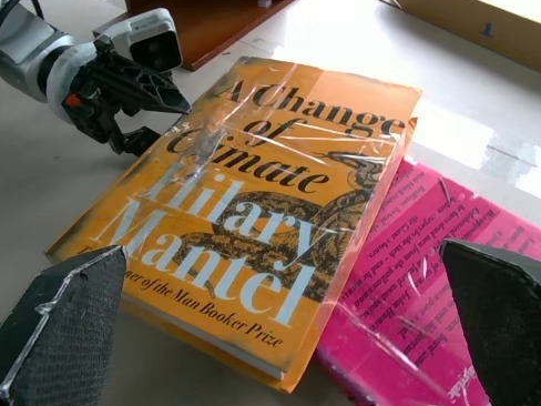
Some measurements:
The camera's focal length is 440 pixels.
Q: Please report the distance between the lens and the surface at column 157, row 322.
A: 22.7cm
Q: Is the surface at column 272, row 13 nearer the camera than the surface at column 506, row 151, or is it the reverse?
A: The surface at column 506, row 151
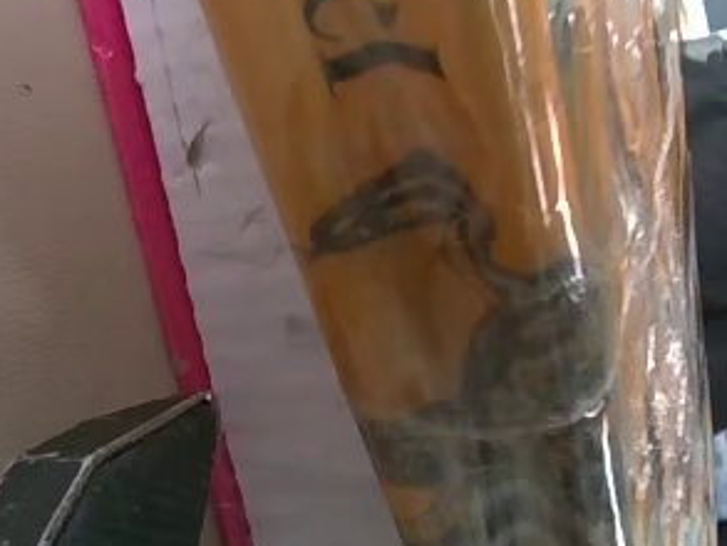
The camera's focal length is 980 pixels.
Q: Please report the distance between the lens and the surface at column 502, row 537.
A: 8.3cm
Q: Is the surface at column 214, row 326 nearer the camera than the surface at column 6, row 415, or is it the reverse?
A: The surface at column 6, row 415
